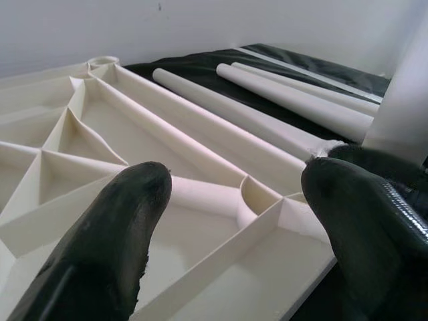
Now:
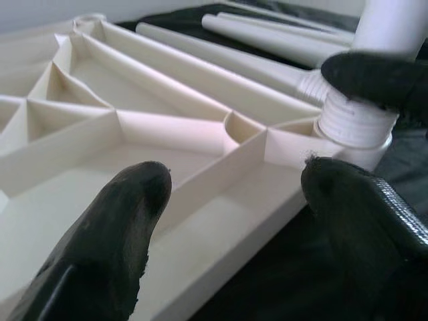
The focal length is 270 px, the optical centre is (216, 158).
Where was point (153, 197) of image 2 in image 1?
on the gripper
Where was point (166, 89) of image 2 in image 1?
[182, 144]
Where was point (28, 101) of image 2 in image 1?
[43, 152]
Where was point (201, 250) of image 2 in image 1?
out of view
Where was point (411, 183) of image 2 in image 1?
out of view
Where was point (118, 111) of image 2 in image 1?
hidden
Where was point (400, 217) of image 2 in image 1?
on the gripper
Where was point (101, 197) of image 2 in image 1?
on the gripper
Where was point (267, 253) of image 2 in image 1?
out of view
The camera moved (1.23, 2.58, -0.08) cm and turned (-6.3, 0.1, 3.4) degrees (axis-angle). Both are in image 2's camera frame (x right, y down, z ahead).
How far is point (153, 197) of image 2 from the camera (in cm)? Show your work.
Match in image 1: it moves with the camera, so can't triangulate
Depth by eye ≈ 8.5 cm
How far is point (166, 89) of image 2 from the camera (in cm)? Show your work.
Match in image 1: (182, 144)
Lens distortion: small
With the camera's turn undone = (182, 144) rotated by (6.3, -0.1, -3.4) degrees = (179, 116)
Shift in y = 116 − 89 = 27 px
Pixels from centre = 116 − 158 = -42 px
Depth = (focal length × move down − pixels from centre × move ahead) / shift = (270 × 2.58 − (-42) × (-0.08)) / 27 = (696.6 − 3.36) / 27 = 693.24 / 27 = 25.7 cm
